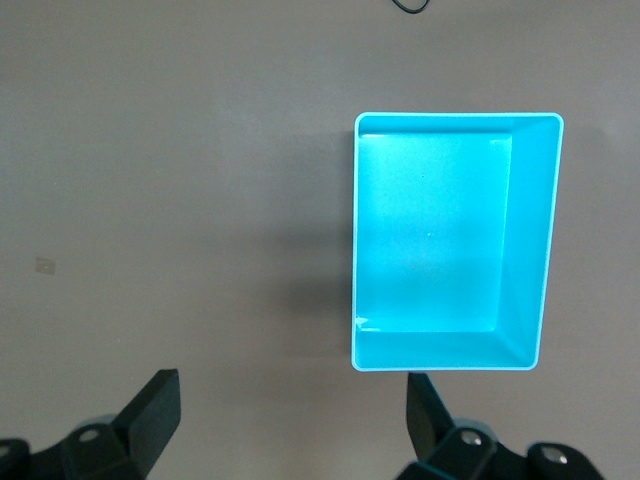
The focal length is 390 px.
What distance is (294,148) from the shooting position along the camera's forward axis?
0.546m

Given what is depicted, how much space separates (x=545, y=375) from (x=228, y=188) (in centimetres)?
56.4

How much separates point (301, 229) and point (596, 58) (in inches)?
18.46

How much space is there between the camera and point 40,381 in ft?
1.987

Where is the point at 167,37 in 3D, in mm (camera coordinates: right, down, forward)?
(-211, -278, 522)

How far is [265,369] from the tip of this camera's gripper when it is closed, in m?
0.465

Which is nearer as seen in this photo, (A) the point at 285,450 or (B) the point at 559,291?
(B) the point at 559,291

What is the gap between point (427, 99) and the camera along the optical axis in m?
0.535

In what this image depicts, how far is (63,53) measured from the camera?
1.723 ft

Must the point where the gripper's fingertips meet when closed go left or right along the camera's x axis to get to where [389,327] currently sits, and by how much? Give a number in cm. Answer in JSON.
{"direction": "right", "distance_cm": 11.3}

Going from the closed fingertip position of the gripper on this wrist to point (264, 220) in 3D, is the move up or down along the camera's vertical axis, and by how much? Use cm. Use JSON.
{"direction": "up", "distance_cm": 9.0}

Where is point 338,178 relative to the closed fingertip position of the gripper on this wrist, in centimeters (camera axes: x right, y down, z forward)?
(3.4, -15.0, 38.9)

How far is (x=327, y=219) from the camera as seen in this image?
56.3 centimetres

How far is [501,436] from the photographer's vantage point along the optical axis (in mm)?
617

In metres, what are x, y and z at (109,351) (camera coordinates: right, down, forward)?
(-0.331, 0.171, 0.597)

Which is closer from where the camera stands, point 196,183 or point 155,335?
point 196,183

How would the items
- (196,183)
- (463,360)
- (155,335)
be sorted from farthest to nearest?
(155,335), (196,183), (463,360)

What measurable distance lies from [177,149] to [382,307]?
0.377 m

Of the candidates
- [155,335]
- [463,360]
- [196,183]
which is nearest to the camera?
[463,360]

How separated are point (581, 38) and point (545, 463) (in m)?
0.616

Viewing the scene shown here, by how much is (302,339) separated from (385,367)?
0.153 m

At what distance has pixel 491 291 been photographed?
58.0cm

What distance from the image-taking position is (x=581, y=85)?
53.0 centimetres

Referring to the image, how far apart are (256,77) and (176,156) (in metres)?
0.158

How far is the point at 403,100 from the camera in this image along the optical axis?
53.5 centimetres

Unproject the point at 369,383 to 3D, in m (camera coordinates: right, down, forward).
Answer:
(0.073, 0.222, 0.604)

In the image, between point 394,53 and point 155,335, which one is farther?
point 155,335
